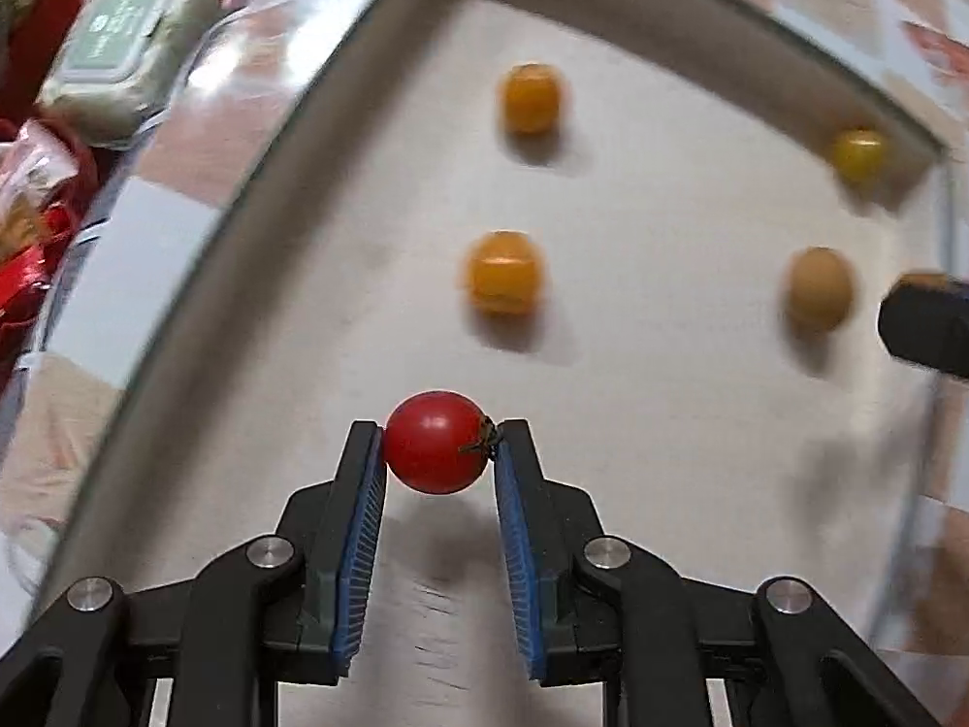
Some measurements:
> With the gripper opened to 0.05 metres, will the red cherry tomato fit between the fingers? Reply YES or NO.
YES
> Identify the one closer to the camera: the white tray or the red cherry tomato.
The red cherry tomato
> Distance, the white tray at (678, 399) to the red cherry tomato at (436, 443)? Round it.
~0.08 metres
